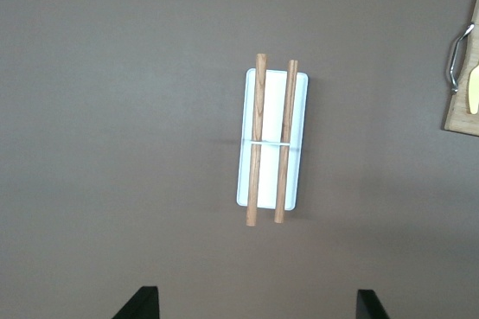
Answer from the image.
How far are the fingers' ends from the white tray at (275,79)?
[a] 1.68m [b] 0.45m [c] 1.08m [d] 0.70m

[b] 0.45m

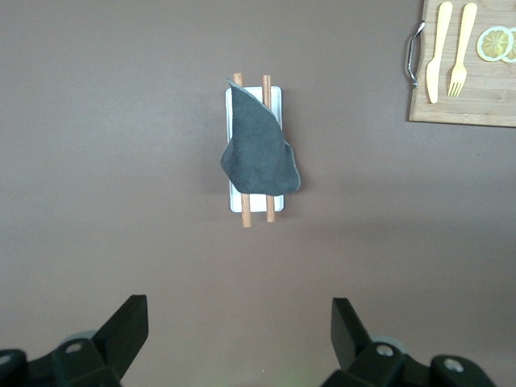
How far are the fingers' ends from the cloth at (256,160)?
[a] 0.35m [b] 0.81m [c] 0.54m

[a] 0.35m

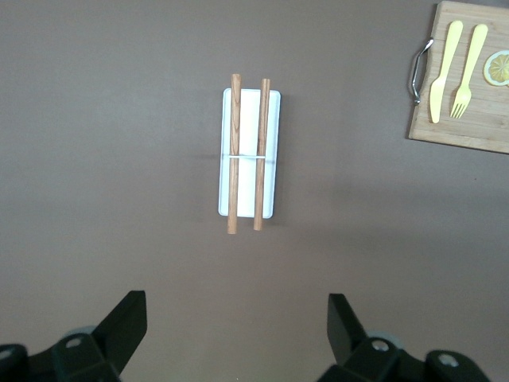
How far are the fingers' ends from the white tray at (250,95)?
[a] 0.45m [b] 0.06m [c] 0.11m [d] 0.22m

[a] 0.45m

